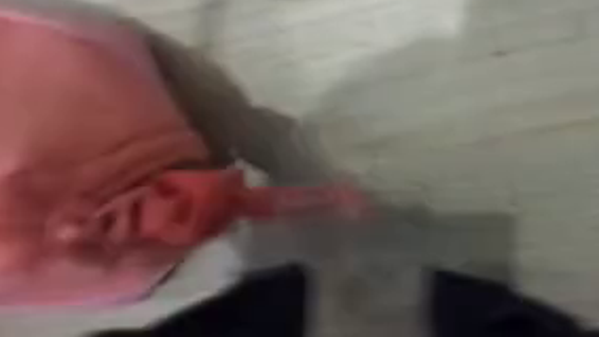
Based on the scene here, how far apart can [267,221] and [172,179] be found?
0.130 feet

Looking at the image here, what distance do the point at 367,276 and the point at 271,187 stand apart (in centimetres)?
3.8

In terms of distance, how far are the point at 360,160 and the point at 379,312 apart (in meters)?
0.047

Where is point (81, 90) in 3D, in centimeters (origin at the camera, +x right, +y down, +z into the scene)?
(-5.4, -1.9, 20.1)

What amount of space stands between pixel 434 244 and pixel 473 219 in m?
0.013

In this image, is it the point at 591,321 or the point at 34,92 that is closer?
the point at 34,92

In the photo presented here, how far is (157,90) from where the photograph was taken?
0.210 m

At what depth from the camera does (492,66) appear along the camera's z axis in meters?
0.198

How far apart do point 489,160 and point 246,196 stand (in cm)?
6.5

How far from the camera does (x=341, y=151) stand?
21.5cm

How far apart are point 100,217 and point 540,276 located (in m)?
0.117

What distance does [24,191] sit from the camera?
0.157 metres

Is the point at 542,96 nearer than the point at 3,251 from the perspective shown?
No

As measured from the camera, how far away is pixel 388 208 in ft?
0.707

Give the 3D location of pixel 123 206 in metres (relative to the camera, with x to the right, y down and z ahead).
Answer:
(-0.042, 0.010, 0.191)

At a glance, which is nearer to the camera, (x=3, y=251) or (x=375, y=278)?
(x=3, y=251)

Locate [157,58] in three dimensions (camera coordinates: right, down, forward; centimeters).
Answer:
(-3.9, -3.0, 22.1)

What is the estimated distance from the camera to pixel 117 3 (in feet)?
0.721

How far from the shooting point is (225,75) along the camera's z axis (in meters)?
0.217

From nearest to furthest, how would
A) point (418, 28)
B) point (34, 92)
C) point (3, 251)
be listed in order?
point (3, 251)
point (34, 92)
point (418, 28)

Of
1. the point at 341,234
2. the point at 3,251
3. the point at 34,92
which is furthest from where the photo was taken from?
the point at 341,234

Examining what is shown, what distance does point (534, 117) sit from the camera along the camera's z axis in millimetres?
198

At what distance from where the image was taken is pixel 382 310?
8.84 inches
